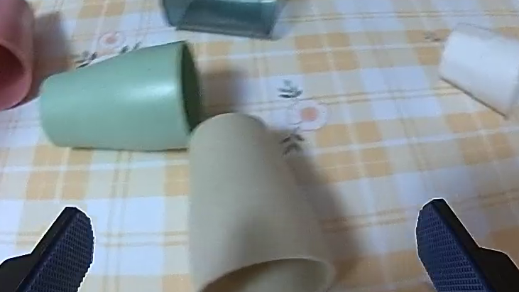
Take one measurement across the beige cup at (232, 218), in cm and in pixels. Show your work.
Real size ≈ 6.1 cm
Endpoints: (189, 233), (303, 195)
Size in pixels = √((303 − 189)² + (233 − 195)²) = 120 px
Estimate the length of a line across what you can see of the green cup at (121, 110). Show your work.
Real size ≈ 6.1 cm
Endpoints: (113, 58), (128, 149)
Size in pixels = √((128 − 113)² + (149 − 58)²) = 92 px
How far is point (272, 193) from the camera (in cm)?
21.3
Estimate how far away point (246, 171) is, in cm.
22.5
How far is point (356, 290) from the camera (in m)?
0.23
